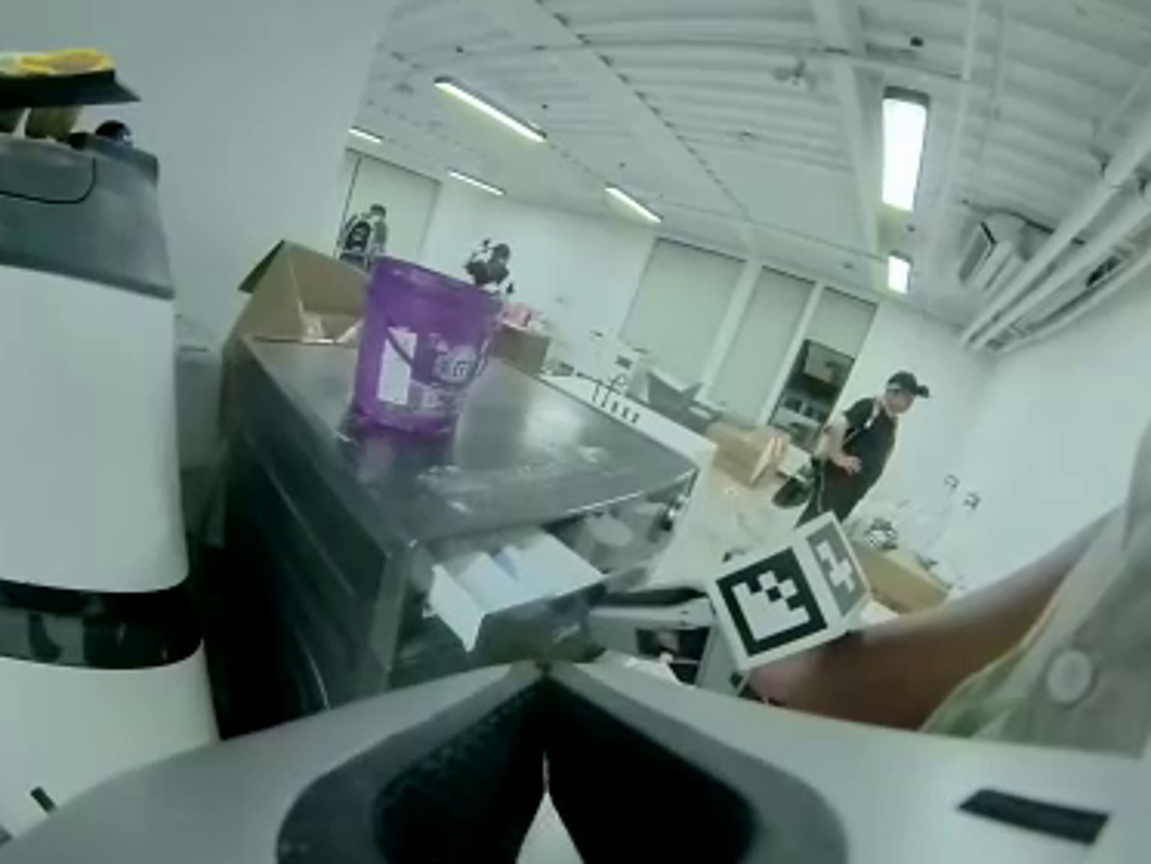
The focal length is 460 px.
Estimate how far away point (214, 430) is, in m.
1.03
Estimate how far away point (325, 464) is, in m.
0.43
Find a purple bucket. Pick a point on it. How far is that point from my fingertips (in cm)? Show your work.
Where the fingertips would meet: pixel (570, 647), depth ≈ 11.0 cm
Purple bucket: pixel (427, 325), depth ≈ 47.8 cm
Ahead = object depth - fingertip depth = 47.8 - 11.0 = 36.8 cm
Right of the fingertips ≈ -12.5 cm
Down from the fingertips ≈ -16.8 cm
Distance = √(ahead² + right² + down²) = √(36.8² + (-12.5)² + (-16.8)²) = 42.3 cm
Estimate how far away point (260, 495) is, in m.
0.59
